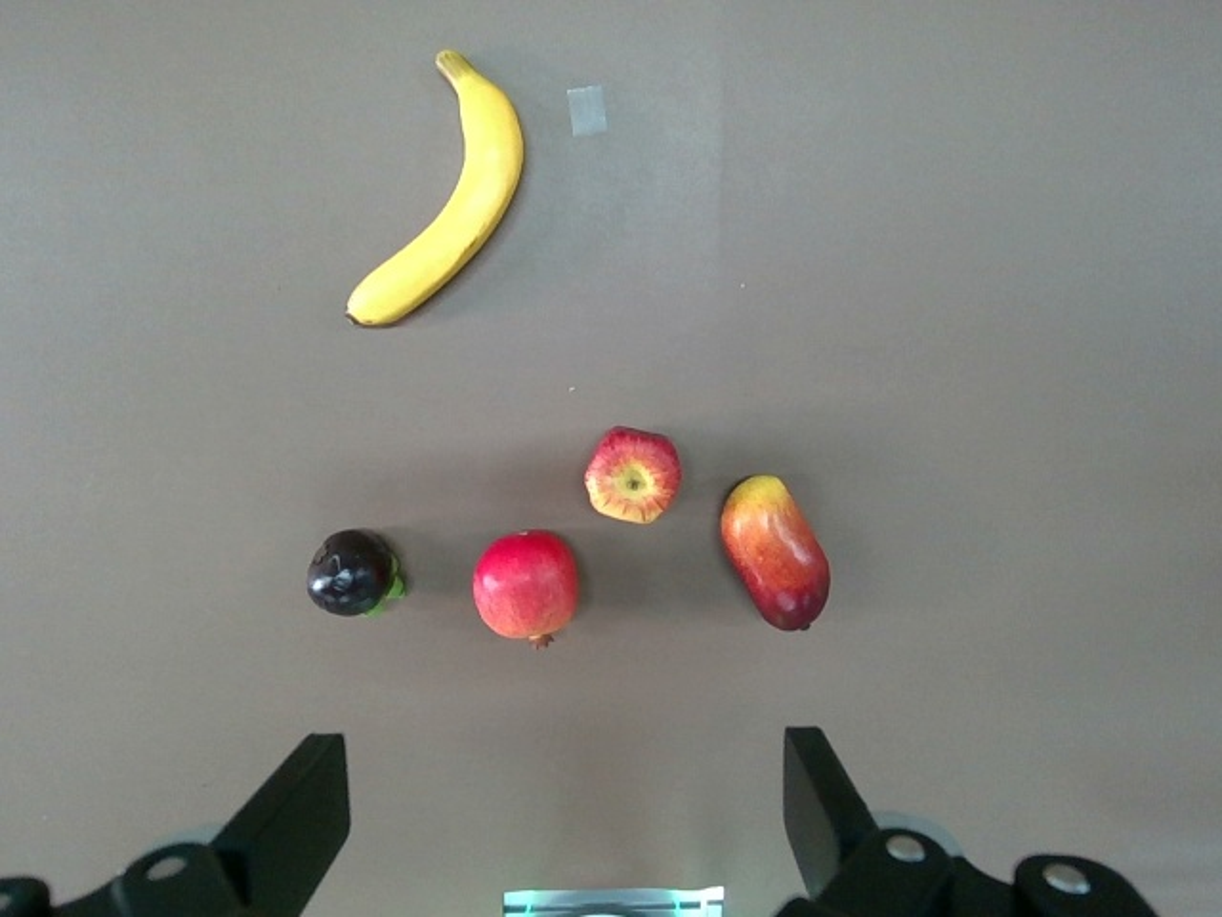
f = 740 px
With an aperture of 74 mm, is the gripper wide enough for the elongated red-yellow fruit located at (778, 558)? Return a boolean.

True

Hey, how would you shift the banana located at (434, 256) so it ends up where the elongated red-yellow fruit located at (778, 558) is? Use the camera's left/right, up/down and forward/back. Use millimeters.

right 235; down 204; forward 32

Which direction, right or left, would a robot push the banana to get it to the apple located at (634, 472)?

right

Does the apple measure under 30 mm across? Return a boolean.

False

The apple stays where it is. Does the banana need to move up or down in the image to get there?

down

